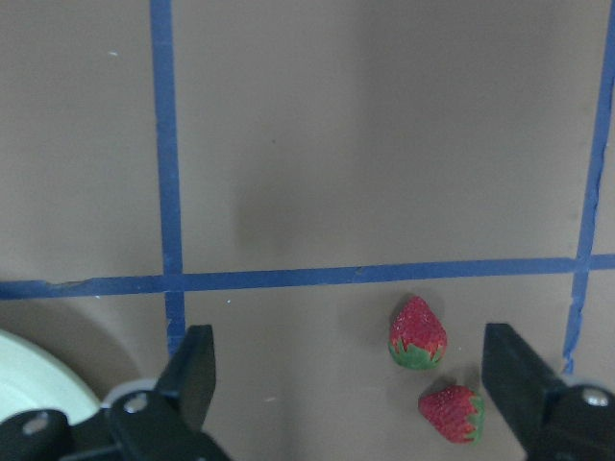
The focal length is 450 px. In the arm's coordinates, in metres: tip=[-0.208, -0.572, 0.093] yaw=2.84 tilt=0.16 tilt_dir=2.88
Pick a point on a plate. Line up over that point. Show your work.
Plate: pixel (36, 381)
Where the gripper would land: (313, 268)
Offset right in the image ≈ -0.140 m
Offset up in the image ≈ -0.047 m
Image right, in the arm's axes = (cos(yaw), sin(yaw)) = (cos(2.84), sin(2.84)) = (-0.955, 0.297)
Image up, in the arm's axes = (-sin(yaw), cos(yaw)) = (-0.297, -0.955)
Move = offset right × image right + offset up × image up = -0.140 × (-0.955, 0.297) + (-0.047) × (-0.297, -0.955) = (0.148, 0.003) m
New position = tip + move = (-0.208, -0.572) + (0.148, 0.003) = (-0.060, -0.569) m
Distance to move = √(0.148² + 0.003²) = 0.148 m
Already lined up (within 0.02 m)? 0.148 ≥ 0.02, so no
